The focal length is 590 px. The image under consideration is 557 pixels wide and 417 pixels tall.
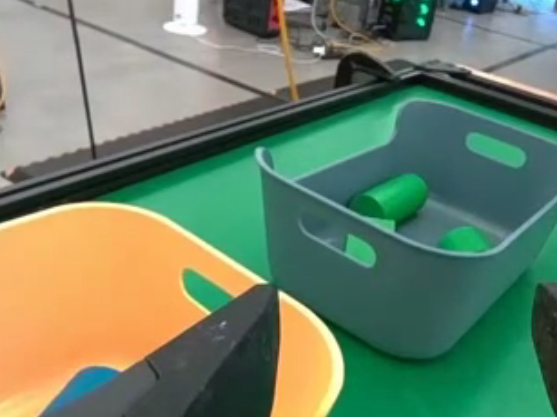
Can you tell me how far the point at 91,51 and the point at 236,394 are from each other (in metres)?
3.818

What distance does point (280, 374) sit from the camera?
22.2cm

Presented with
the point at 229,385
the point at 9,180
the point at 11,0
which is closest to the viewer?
the point at 229,385

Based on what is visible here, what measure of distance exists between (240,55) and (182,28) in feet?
1.928

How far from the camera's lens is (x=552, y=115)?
2.267ft

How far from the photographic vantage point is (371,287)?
292mm

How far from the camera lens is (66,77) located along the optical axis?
3250 millimetres

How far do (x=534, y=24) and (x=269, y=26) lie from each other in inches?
91.72

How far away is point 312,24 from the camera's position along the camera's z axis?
4.540 m

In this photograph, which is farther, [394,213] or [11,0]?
[11,0]

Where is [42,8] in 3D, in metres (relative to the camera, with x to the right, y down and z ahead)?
(-1.620, -1.392, 4.302)

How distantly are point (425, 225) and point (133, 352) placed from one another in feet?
0.796

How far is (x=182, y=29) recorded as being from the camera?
424.5 cm

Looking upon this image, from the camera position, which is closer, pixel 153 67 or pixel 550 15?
pixel 153 67

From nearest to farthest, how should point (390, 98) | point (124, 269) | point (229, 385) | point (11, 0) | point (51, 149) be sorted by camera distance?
point (229, 385)
point (124, 269)
point (390, 98)
point (51, 149)
point (11, 0)

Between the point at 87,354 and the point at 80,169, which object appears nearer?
the point at 87,354

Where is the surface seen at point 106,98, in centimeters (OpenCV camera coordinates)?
(-83.0, -53.6, 299.6)

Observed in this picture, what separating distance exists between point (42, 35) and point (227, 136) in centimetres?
370.4

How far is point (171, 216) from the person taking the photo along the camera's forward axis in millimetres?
426

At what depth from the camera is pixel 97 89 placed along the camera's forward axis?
3098 millimetres

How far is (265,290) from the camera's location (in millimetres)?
102

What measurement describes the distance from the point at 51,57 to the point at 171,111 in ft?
3.202

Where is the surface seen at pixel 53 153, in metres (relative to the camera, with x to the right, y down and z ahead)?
(-0.893, -0.222, 2.483)
